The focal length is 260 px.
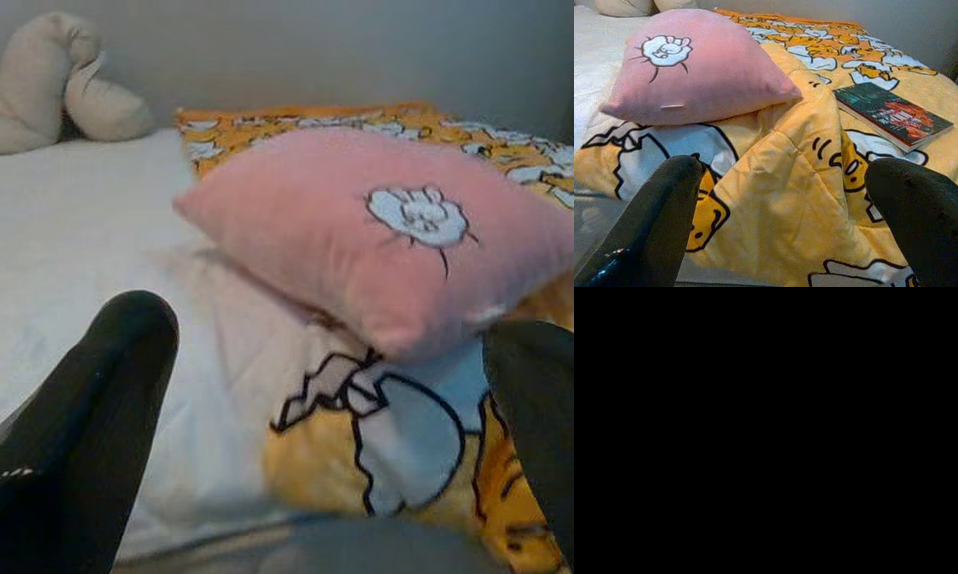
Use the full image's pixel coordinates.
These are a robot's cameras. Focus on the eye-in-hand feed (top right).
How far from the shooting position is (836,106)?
398mm

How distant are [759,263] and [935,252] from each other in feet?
1.305

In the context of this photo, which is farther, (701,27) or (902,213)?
(701,27)

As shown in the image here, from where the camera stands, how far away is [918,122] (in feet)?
1.567

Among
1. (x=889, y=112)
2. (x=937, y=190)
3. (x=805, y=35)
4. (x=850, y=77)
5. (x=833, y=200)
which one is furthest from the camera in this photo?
(x=805, y=35)

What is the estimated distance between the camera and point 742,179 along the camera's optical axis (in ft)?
1.191

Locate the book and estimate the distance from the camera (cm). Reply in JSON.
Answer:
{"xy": [891, 114], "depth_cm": 49.5}

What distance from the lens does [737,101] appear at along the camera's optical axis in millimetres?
382

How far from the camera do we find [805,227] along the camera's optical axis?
388 millimetres

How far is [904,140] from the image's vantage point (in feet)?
1.409

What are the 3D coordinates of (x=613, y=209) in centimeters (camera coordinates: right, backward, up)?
(-25.3, -43.2, -10.9)

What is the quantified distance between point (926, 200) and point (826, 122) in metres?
0.303

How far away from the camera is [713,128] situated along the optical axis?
0.405 m

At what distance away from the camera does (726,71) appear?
14.41 inches

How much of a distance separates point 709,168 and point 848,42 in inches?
34.12

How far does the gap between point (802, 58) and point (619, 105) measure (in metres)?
0.606

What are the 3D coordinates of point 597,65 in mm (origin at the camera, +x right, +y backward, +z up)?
(-441, -684, 206)

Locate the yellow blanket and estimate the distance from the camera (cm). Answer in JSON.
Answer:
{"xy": [773, 204], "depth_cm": 39.0}

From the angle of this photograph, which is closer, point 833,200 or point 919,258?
point 919,258
